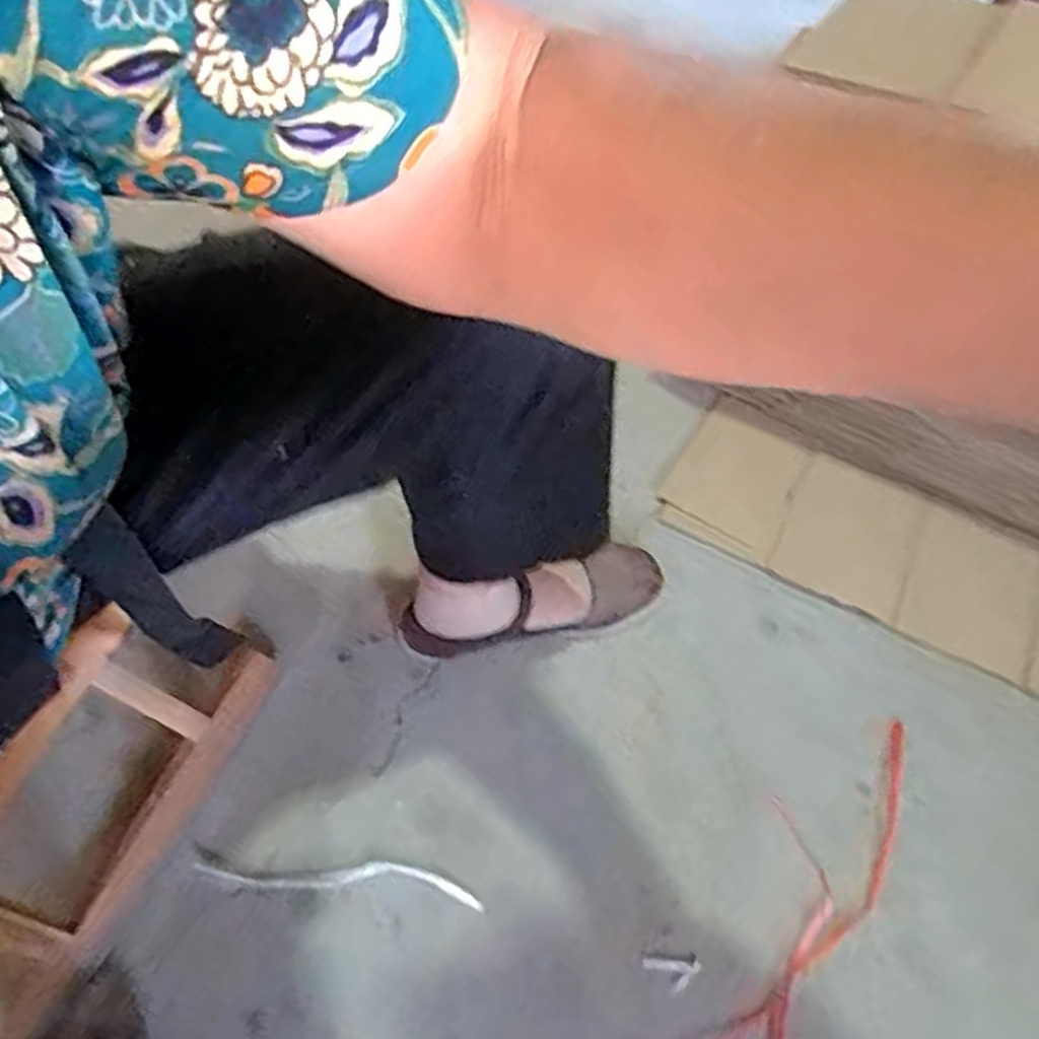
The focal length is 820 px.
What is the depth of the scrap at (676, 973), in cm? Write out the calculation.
Edge pixels: (641, 966), (702, 966)
Actual size ~ 4.3 cm
Size in the image = 702 - 641 = 61 px
Distance = focal length * actual size / size in the image = 820 * 4.3 / 61 = 57.8 cm
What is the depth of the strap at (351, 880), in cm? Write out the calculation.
Edge pixels: (192, 866), (465, 889)
Actual size ~ 20.5 cm
Size in the image = sqrt((465 - 192)**2 + (889 - 866)**2) = 274 px
Distance = focal length * actual size / size in the image = 820 * 20.5 / 274 = 61.4 cm
